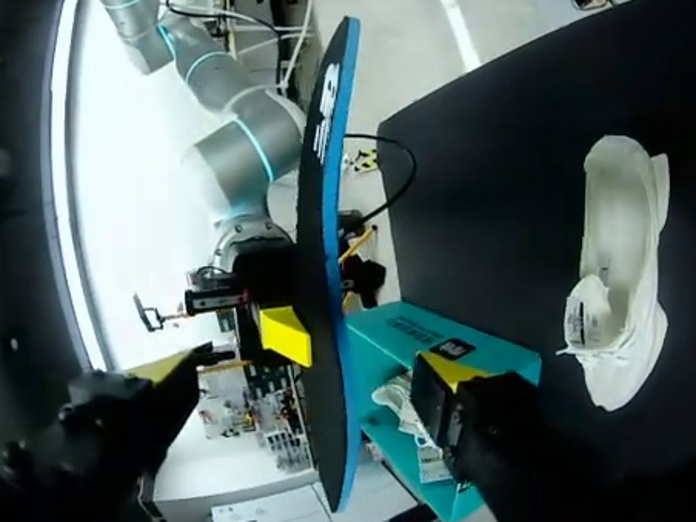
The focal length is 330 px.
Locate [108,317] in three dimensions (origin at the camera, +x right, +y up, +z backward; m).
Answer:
(-2.284, -0.605, -2.481)

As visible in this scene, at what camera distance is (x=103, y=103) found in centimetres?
221.9

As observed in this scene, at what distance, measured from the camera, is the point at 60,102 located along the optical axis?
1.819 metres

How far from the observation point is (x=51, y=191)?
1842 mm

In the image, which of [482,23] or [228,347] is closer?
[482,23]

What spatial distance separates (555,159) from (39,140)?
3418mm

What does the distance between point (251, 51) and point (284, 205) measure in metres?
1.681

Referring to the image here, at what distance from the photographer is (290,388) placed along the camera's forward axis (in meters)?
2.907

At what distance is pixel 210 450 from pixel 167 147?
132.34 inches

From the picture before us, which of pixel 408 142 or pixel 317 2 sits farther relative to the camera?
pixel 317 2

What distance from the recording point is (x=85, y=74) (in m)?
2.062

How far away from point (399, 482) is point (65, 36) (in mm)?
5669

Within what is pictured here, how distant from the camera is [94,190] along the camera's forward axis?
230.4 centimetres

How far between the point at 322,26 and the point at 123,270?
9.400ft

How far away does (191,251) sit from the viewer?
2.759m

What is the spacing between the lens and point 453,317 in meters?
0.586

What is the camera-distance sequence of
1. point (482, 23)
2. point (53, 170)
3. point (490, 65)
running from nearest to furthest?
point (490, 65) < point (482, 23) < point (53, 170)

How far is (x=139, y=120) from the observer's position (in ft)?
7.898

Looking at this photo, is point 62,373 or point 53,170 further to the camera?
point 62,373

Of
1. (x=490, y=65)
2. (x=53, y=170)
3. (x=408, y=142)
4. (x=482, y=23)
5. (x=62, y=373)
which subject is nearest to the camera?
(x=490, y=65)

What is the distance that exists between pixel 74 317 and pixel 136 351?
29.90 inches

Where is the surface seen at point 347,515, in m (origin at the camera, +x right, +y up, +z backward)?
(0.089, -2.380, -2.343)

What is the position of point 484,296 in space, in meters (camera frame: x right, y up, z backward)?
(0.226, -0.060, -0.502)
